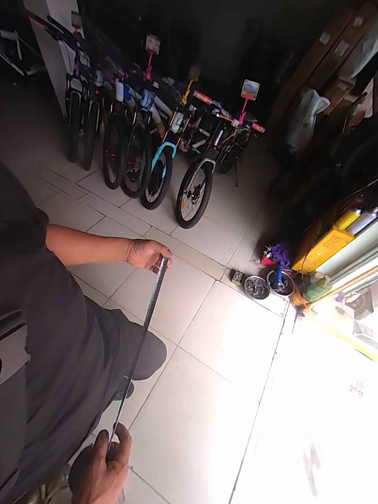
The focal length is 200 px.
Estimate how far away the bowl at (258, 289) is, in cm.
160.1
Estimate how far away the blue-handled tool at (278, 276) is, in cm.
159.6
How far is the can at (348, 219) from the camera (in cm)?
113.7
